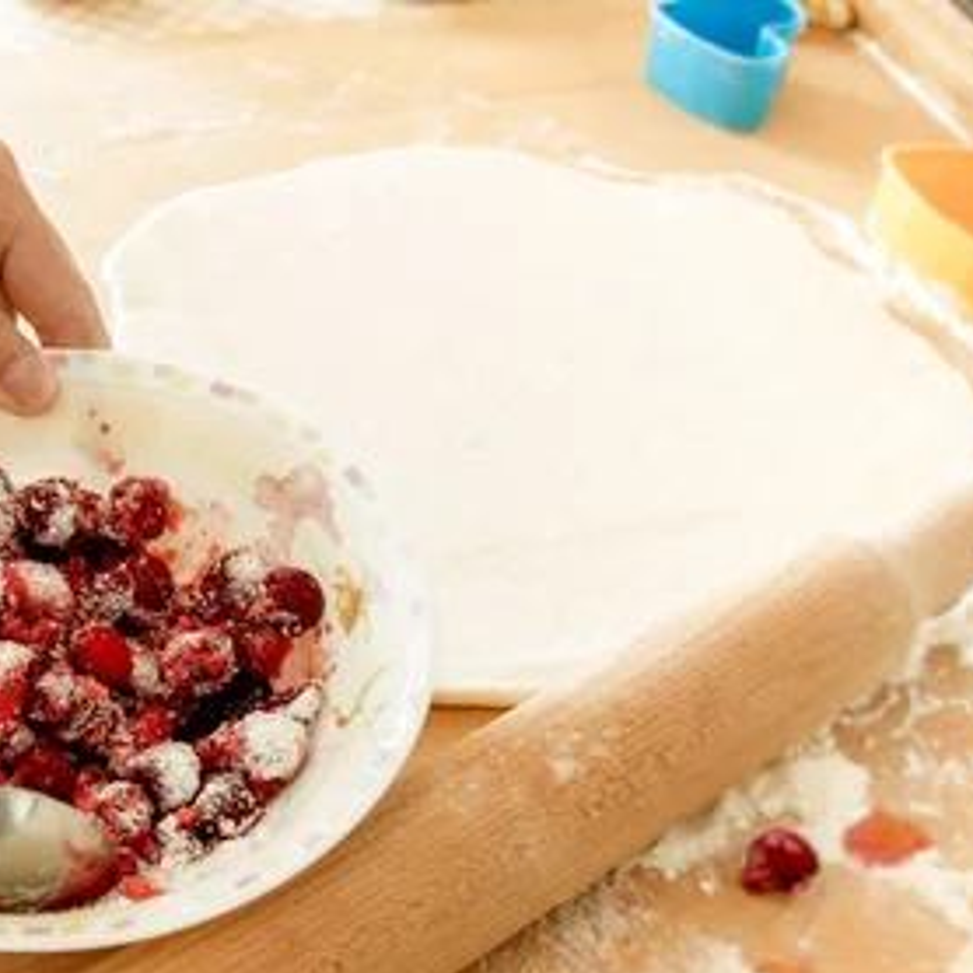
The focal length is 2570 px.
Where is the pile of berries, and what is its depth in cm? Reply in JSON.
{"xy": [61, 659], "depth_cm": 69.0}
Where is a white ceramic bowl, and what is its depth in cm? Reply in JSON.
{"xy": [225, 502], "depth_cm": 74.4}
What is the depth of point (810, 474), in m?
0.831
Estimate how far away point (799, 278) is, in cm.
90.9
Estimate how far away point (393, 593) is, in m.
0.695
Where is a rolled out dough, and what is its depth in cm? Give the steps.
Location: (554, 379)
Edges: (106, 260), (946, 484)
Apparent size = √((946 − 106)² + (484 − 260)²) = 869 px
Physical size ≈ 29.3 cm
Depth = focal length × physical size ÷ apparent size = 2570 × 29.3 ÷ 869 = 86.7 cm
